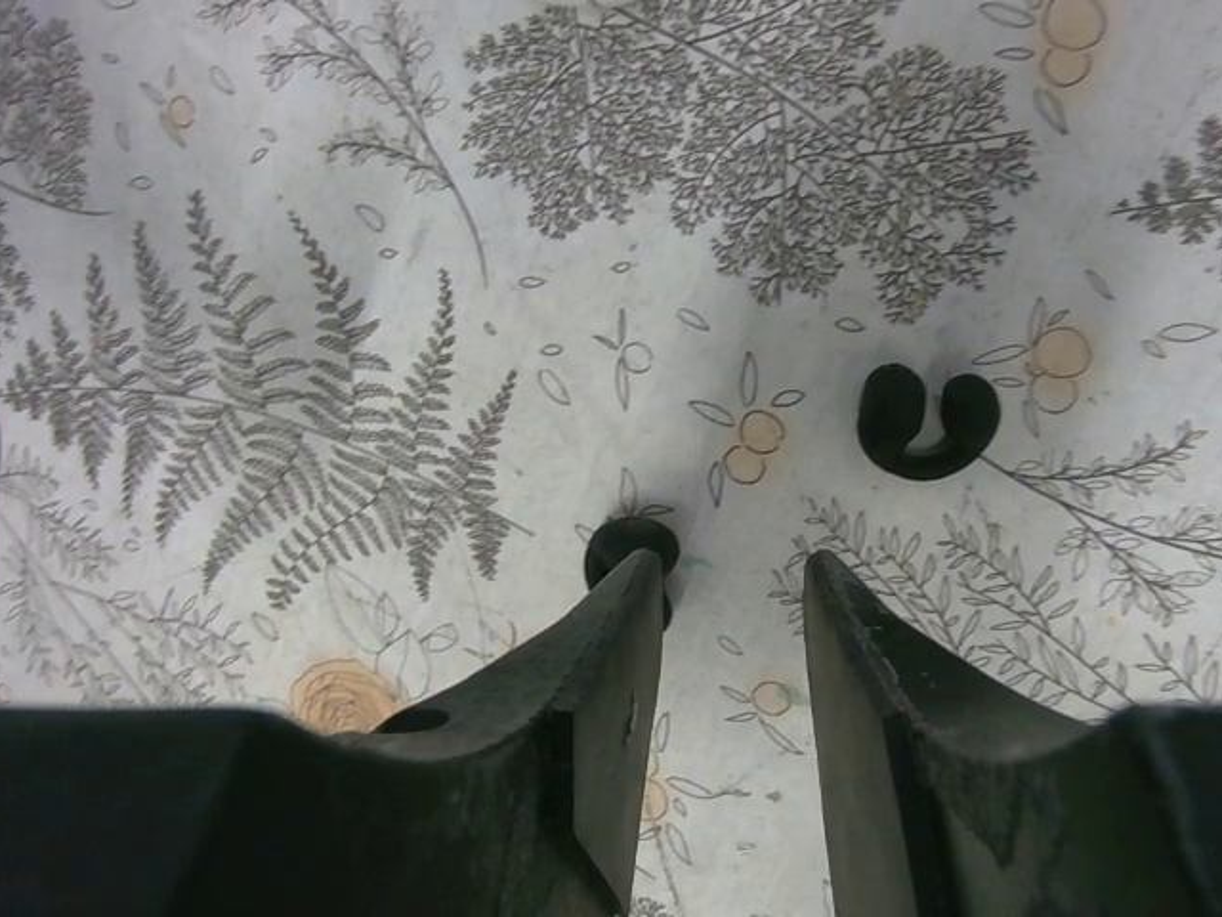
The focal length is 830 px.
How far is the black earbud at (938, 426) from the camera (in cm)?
15.5
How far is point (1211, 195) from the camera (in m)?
0.147
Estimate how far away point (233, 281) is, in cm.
20.2
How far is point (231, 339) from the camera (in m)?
0.205
